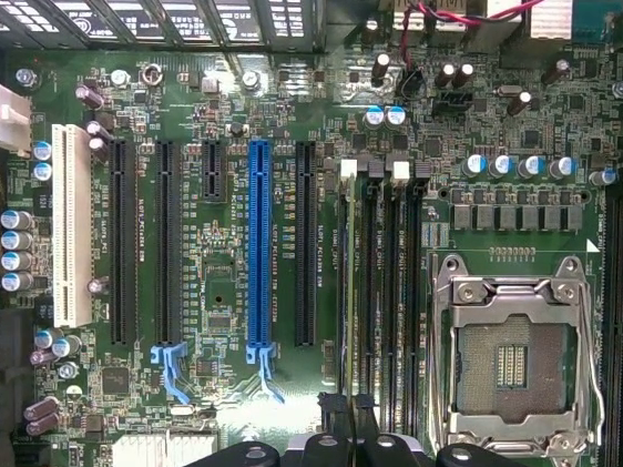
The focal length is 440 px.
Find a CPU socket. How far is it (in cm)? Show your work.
Location: (513, 388)
Edges: (429, 362), (594, 365)
Size in the image = sqrt((594 - 429)^2 + (365 - 362)^2) = 165 px
Real size: about 7.8 cm
Distance from the camera = focal length * real size / size in the image = 440 * 7.8 / 165 = 20.8 cm
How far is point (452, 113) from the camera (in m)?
0.201
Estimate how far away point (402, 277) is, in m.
0.201
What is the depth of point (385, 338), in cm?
20.1
